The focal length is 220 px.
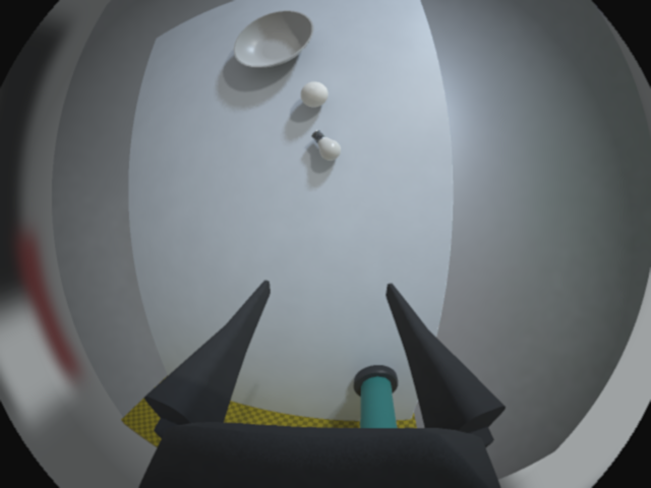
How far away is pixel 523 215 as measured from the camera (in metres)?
0.912

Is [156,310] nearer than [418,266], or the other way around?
[418,266]

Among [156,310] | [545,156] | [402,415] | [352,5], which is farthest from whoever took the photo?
[545,156]

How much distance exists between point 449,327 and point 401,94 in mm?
1210

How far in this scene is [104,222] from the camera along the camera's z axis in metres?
1.320

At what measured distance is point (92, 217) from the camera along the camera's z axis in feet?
4.430

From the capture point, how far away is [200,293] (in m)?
0.408

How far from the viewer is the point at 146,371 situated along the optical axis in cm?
157.8

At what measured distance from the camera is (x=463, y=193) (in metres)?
0.954

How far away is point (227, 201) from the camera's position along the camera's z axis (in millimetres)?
366

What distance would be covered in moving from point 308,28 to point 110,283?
8.095 feet

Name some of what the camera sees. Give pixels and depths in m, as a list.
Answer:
- bowl (274, 39): 0.297 m
- bulb (327, 145): 0.300 m
- ball (313, 94): 0.279 m

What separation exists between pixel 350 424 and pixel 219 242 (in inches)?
19.73

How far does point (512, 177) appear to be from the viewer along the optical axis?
89.0cm

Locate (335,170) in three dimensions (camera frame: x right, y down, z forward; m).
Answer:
(0.015, -0.114, 0.334)

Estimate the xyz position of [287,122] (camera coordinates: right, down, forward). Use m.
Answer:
(-0.063, -0.201, 0.330)

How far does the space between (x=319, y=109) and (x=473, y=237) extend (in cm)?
103.2

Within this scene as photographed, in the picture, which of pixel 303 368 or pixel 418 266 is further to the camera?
pixel 303 368
